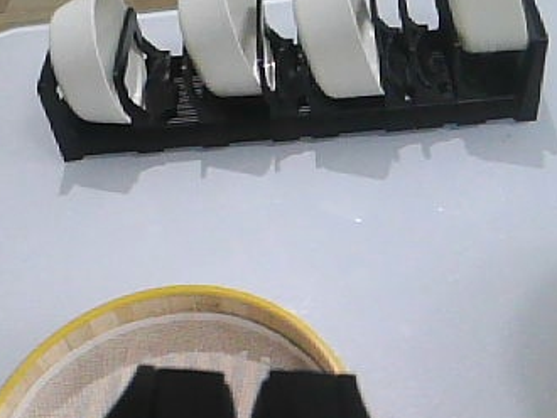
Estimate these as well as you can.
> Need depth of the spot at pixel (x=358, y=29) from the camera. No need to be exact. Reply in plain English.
The spot at pixel (x=358, y=29) sits 63 cm from the camera.
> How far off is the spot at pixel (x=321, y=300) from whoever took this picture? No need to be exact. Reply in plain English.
The spot at pixel (x=321, y=300) appears at a camera distance of 58 cm.
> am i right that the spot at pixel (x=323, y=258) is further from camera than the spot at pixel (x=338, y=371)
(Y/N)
Y
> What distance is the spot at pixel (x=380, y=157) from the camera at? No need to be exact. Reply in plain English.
The camera depth at the spot at pixel (x=380, y=157) is 68 cm.
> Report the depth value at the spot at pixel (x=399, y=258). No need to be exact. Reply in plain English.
The distance between the camera and the spot at pixel (x=399, y=258) comes out to 60 cm.
